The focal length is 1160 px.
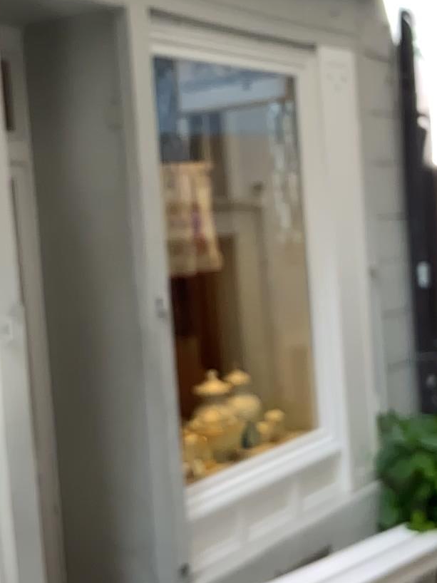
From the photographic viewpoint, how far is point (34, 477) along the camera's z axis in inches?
179

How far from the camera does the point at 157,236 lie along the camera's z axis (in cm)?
443

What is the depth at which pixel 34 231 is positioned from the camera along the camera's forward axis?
4646mm

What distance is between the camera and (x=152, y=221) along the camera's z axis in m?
4.40
